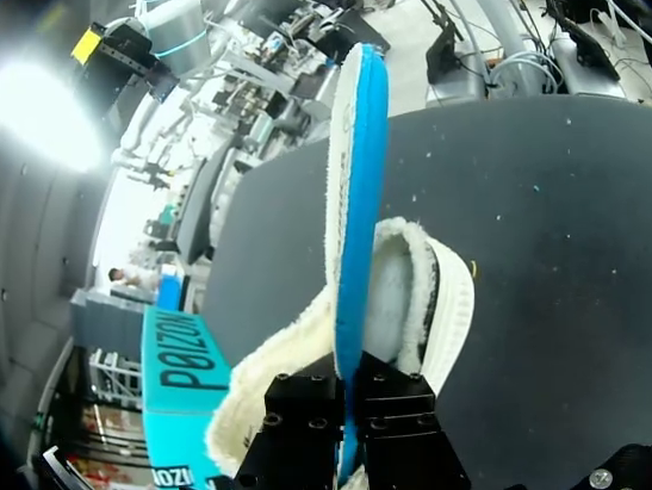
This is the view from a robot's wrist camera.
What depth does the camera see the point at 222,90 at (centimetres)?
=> Looks like 278.5 cm.
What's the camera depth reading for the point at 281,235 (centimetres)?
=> The depth is 34.5 cm.
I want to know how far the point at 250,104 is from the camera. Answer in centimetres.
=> Around 330.4 cm.
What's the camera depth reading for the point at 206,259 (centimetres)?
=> That's 118.5 cm.
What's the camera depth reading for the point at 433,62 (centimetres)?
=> The depth is 66.0 cm.
